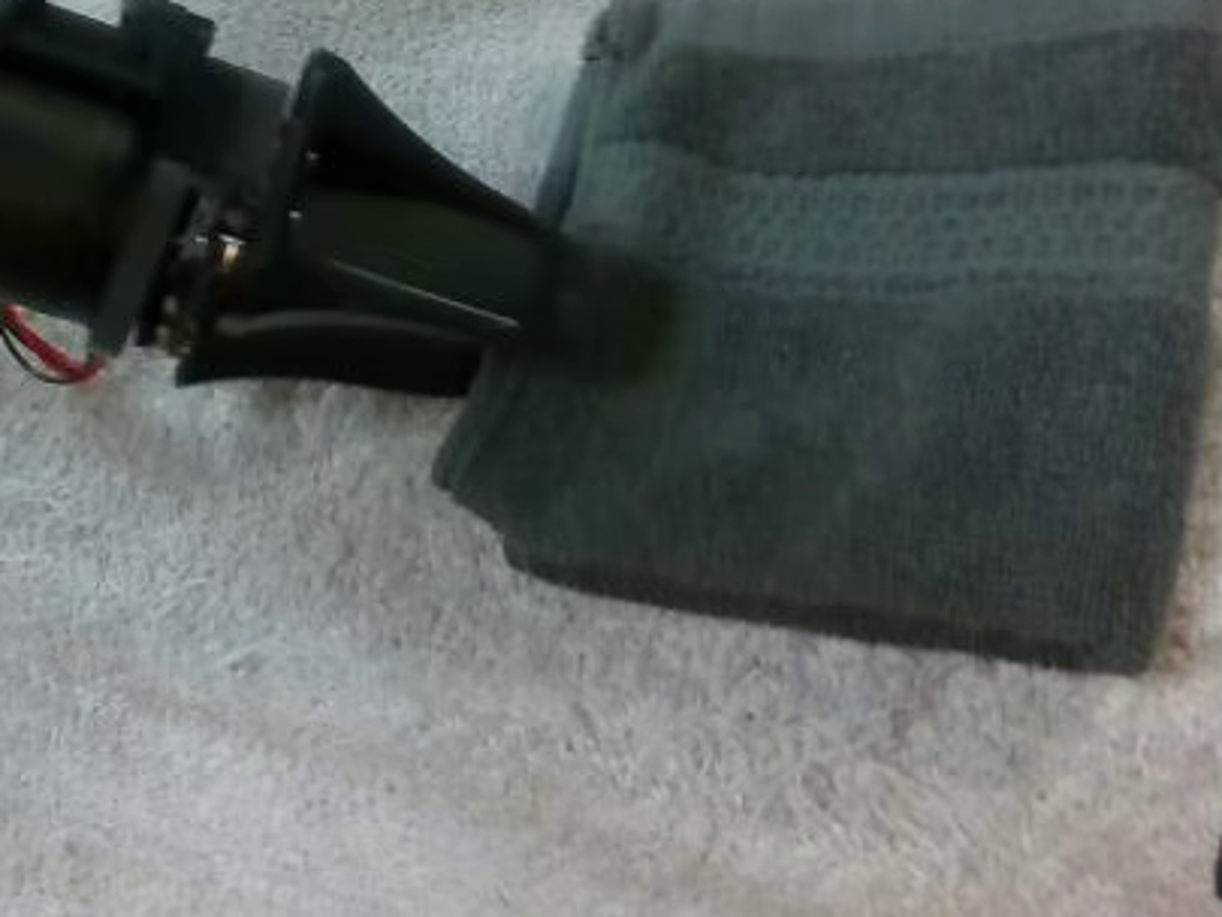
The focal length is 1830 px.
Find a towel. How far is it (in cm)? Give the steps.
Location: (915, 342)
Edge pixels: (569, 231), (1215, 322)
Size in the image = √((1215 - 569)² + (322 - 231)²) = 652 px
Physical size ≈ 14.3 cm
Depth = focal length · physical size / size in the image = 1830 · 14.3 / 652 = 40.1 cm
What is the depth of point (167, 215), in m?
0.331
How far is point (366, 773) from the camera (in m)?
0.411
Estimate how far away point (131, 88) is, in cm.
33.4
